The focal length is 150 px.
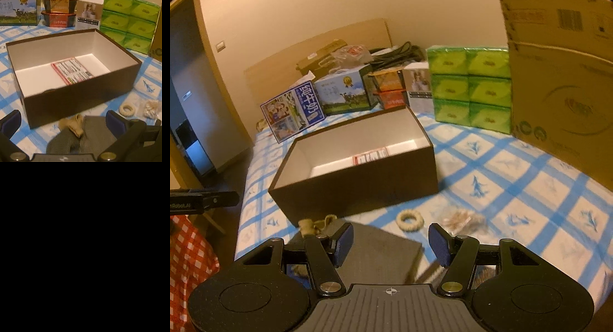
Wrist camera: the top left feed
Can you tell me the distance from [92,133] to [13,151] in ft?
0.909

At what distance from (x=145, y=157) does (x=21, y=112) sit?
1.238 feet

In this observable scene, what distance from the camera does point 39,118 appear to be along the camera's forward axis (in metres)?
0.337

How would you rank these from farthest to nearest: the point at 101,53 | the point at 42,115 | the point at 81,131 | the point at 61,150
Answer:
the point at 101,53, the point at 42,115, the point at 81,131, the point at 61,150

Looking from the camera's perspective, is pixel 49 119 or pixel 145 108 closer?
pixel 49 119

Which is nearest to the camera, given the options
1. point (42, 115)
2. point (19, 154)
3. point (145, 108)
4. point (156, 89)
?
point (19, 154)

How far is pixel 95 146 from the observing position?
30.0 cm

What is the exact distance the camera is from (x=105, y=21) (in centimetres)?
67.6

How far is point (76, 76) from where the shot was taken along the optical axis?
518mm

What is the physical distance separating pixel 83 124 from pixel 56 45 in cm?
30.3

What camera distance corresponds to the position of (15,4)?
2.366 ft

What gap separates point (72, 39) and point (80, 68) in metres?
0.109

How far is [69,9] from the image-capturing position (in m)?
0.760

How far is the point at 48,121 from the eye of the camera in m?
0.363

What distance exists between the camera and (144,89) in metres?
0.511

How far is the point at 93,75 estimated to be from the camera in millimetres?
537

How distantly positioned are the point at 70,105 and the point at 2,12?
72.2cm

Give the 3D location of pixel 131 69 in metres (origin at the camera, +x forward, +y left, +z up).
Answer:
(0.414, -0.143, 0.030)

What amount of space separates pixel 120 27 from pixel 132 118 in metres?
0.435

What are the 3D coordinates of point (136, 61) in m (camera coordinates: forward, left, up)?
(0.439, -0.168, 0.057)

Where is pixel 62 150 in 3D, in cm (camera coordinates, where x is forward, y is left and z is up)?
(27.2, 3.2, -13.3)

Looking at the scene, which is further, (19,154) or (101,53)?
(101,53)

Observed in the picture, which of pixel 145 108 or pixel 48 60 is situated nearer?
pixel 145 108
